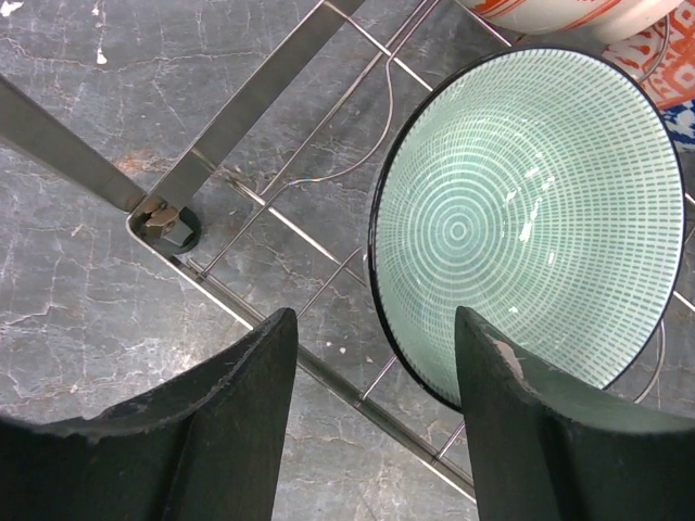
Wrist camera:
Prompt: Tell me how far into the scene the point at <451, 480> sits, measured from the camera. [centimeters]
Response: 22.3

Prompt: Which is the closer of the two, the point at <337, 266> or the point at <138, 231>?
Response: point at <138, 231>

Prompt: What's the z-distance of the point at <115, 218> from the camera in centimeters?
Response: 22.8

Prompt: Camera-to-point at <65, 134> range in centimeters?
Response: 10.2

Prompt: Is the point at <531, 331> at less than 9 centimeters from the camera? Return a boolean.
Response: False

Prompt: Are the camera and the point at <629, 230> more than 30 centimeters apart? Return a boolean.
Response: False

